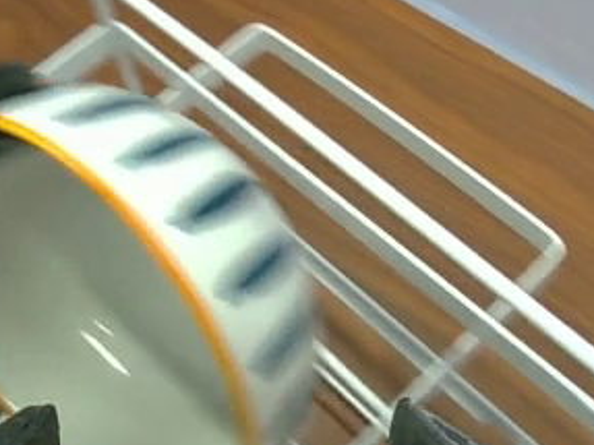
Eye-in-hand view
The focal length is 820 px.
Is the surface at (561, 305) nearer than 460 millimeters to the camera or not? yes
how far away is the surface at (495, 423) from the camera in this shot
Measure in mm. 312 millimeters
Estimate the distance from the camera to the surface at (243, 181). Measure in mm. 171 millimeters
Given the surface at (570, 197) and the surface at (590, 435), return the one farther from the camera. the surface at (570, 197)
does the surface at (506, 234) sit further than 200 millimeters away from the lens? yes
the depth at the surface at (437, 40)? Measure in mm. 439 millimeters
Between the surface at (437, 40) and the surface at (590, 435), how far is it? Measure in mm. 216 millimeters
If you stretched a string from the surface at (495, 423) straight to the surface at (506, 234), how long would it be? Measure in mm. 95 millimeters
